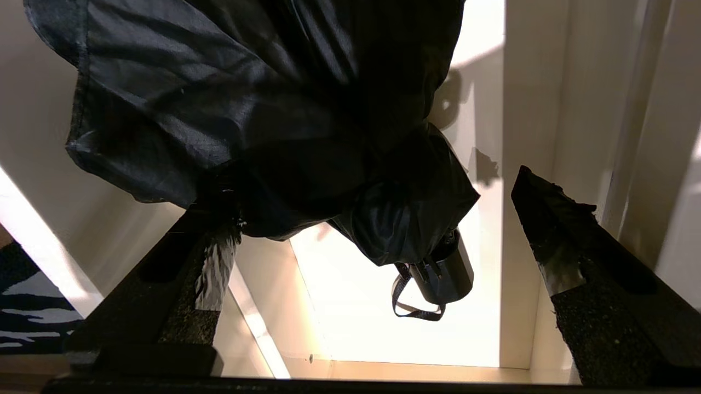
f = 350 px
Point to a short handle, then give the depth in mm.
(446, 271), 216 millimetres
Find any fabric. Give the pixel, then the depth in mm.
(246, 109), 115 millimetres
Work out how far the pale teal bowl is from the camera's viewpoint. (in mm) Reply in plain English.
I can't spot any pale teal bowl.
